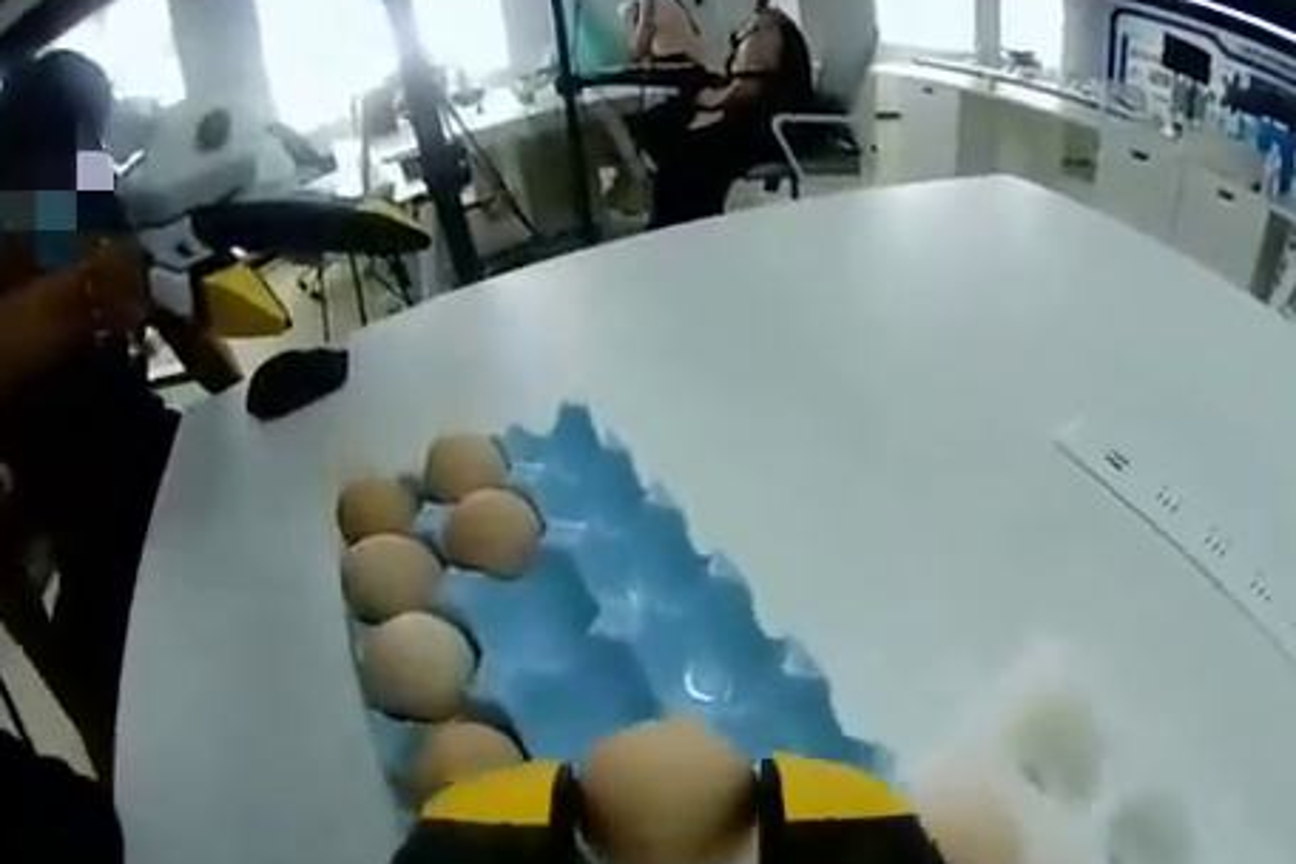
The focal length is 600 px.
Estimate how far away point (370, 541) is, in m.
0.221
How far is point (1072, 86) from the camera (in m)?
3.700
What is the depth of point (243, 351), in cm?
229.8
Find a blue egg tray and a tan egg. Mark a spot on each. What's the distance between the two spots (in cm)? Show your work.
Blue egg tray: at (632, 626), depth ~ 20.4 cm
Tan egg: at (493, 527), depth ~ 23.1 cm
Gap across the image ~ 6.6 cm
Depth gap = 23.1 - 20.4 = 2.7 cm
Total distance = sqrt(gap across the image**2 + depth gap**2) = sqrt(6.6**2 + 2.7**2) = 7.1 cm
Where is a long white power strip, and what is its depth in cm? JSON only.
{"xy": [1135, 470], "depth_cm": 28.6}
